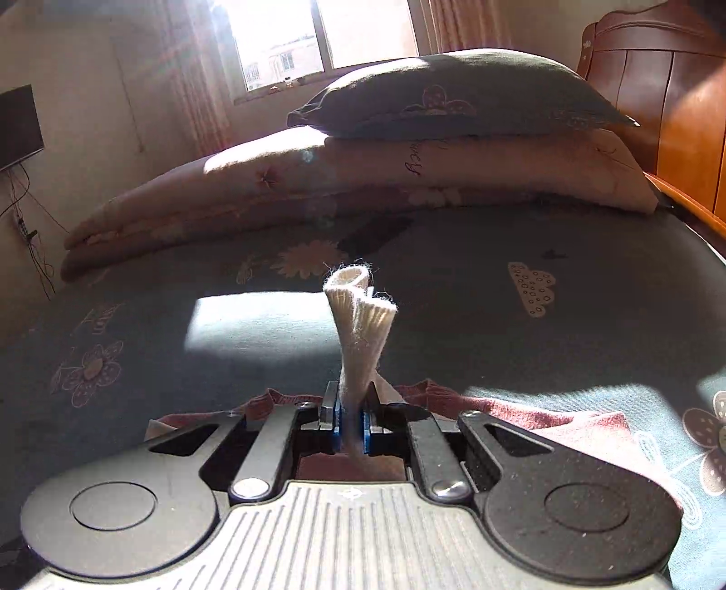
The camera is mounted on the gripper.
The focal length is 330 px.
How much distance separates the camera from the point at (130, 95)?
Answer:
170.2 centimetres
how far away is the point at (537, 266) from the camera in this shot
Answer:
47.8 centimetres
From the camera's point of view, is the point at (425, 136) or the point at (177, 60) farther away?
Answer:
the point at (177, 60)
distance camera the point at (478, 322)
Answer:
41.1 centimetres
